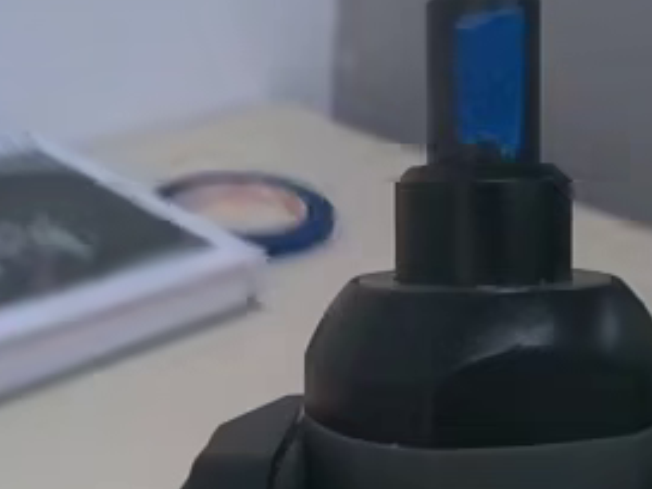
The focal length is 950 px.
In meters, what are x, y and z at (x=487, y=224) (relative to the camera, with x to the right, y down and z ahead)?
(0.013, -0.002, 0.078)

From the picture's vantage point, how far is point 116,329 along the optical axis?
42.1 cm

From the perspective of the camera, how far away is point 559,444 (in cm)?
7.2

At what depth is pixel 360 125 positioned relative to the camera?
85.3 centimetres

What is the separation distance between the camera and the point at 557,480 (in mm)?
72

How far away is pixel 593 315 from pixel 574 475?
0.013 meters

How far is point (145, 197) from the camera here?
1.733 ft

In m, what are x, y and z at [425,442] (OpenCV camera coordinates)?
(0.008, 0.015, 0.073)

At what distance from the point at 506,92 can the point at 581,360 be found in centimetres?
2.3

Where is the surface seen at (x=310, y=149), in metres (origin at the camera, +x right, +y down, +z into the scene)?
(-0.010, -0.068, 0.716)

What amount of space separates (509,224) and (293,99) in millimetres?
770

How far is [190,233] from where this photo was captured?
48.9 centimetres

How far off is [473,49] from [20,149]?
1.749 feet

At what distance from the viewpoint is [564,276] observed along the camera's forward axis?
81mm

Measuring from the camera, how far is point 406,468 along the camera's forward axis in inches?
2.91

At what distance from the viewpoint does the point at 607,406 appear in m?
0.074

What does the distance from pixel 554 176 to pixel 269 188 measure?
544 mm
